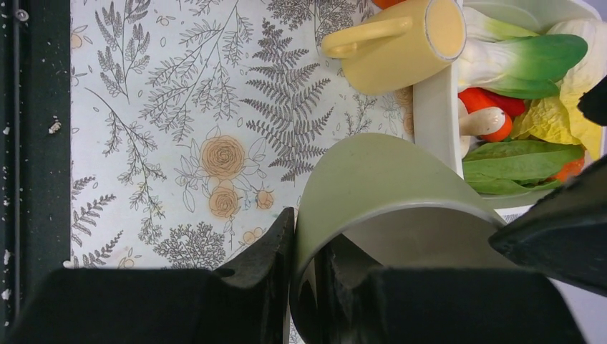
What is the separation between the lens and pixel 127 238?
0.815ft

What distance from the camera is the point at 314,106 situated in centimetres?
32.4

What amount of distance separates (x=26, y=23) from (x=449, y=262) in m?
0.308

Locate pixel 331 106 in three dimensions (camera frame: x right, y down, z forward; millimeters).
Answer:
(26, -74, 333)

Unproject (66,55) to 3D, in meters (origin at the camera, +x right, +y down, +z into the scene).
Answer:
(-0.176, -0.088, 0.225)

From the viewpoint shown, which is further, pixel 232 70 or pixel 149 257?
pixel 232 70

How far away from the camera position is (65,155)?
0.747 feet

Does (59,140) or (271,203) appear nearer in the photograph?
(59,140)

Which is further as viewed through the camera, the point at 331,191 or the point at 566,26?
the point at 566,26

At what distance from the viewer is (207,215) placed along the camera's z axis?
0.911ft

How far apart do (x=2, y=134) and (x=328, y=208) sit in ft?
0.788

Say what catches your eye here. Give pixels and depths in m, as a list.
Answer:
- yellow mug (401, 43): 0.267 m
- green mug (386, 186): 0.103 m

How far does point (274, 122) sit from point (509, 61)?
11.17 inches

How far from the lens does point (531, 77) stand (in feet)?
1.224

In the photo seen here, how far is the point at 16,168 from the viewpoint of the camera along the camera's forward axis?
21.6cm

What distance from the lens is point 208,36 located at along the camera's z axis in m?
0.270

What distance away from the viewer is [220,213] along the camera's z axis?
0.283 meters
